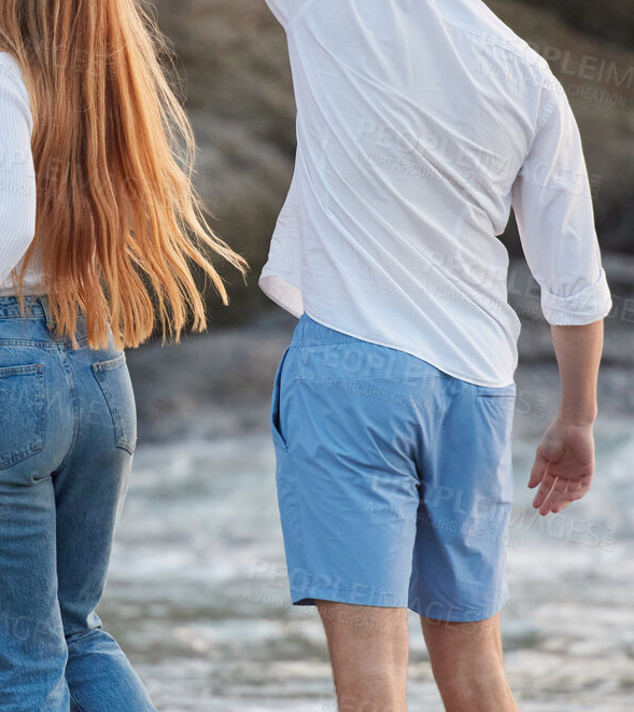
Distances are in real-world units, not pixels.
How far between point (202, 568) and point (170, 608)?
103cm

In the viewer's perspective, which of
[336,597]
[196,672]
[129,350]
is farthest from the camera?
[129,350]

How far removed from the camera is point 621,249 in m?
15.3

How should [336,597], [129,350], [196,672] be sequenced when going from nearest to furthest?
[336,597] → [196,672] → [129,350]

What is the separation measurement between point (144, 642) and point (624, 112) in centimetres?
1073

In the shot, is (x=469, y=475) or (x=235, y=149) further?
(x=235, y=149)

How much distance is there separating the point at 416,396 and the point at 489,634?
434 millimetres

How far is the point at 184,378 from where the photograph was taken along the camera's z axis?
12045 millimetres

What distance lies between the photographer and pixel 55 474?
3224mm

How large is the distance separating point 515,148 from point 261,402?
867 cm

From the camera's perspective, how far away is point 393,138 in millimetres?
3116

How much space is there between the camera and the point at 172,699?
17.4 ft

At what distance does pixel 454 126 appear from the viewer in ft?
10.3

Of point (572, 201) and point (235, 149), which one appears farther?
point (235, 149)

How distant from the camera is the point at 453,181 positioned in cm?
315

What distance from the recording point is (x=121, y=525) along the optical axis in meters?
8.86

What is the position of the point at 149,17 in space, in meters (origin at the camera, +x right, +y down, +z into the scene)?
(-0.32, -0.64, 3.71)

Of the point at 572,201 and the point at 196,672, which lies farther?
the point at 196,672

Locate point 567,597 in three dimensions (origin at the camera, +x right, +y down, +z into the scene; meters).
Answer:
(0.90, 0.87, 7.12)

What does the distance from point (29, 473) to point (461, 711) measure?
0.80 metres

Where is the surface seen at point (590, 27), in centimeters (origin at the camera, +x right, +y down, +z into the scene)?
(234, -281, 1692)

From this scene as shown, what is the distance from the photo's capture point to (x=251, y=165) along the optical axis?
13.9 meters

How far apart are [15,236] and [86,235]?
8.4 inches
